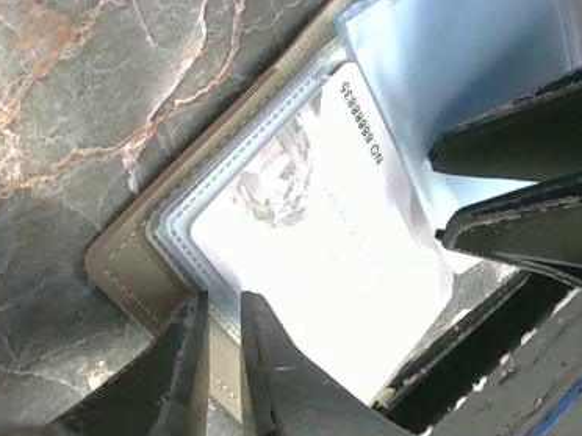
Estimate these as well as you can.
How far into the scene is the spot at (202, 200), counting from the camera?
The camera depth at the spot at (202, 200) is 14.2cm.
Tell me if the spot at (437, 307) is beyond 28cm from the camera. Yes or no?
No
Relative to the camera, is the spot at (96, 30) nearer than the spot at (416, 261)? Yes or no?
Yes
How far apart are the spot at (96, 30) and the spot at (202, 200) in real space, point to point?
The distance from the spot at (96, 30) to the spot at (202, 200) is 4.1cm.
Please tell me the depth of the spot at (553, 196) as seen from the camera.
Seen from the camera, the spot at (553, 196) lies at a depth of 15.7cm.
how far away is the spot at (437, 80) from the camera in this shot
As far as I can tell, the spot at (437, 80) is 17.8cm from the camera.
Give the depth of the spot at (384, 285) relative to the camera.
The camera sees the spot at (384, 285) at a depth of 19.0cm.
